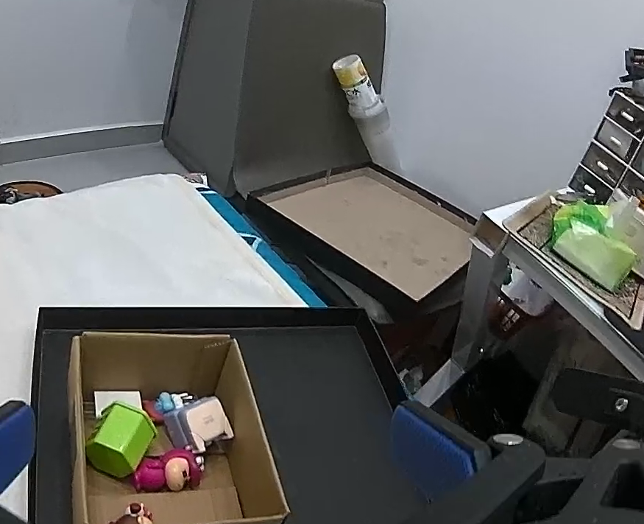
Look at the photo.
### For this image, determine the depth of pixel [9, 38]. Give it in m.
Roughly 1.360 metres.

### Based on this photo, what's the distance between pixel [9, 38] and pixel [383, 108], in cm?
About 112.7 centimetres.

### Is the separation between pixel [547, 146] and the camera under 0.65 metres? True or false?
false

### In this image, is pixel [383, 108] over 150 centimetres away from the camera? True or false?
false

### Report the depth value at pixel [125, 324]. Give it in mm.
It's roughly 619 millimetres from the lens.

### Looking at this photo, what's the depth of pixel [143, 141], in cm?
I'd estimate 194.5 centimetres.

